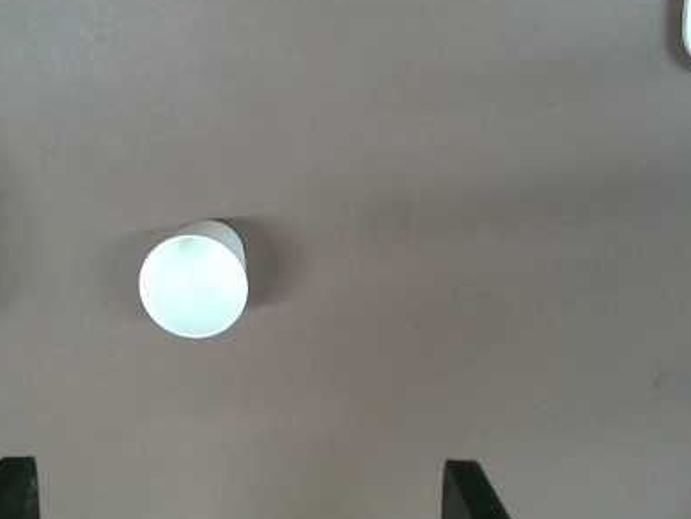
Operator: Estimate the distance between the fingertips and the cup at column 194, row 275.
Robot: About 31.2 centimeters straight-line.
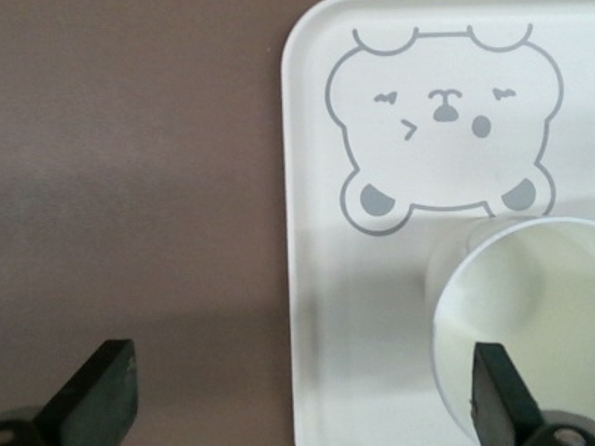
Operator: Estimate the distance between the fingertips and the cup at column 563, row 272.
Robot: About 13.7 centimeters straight-line.
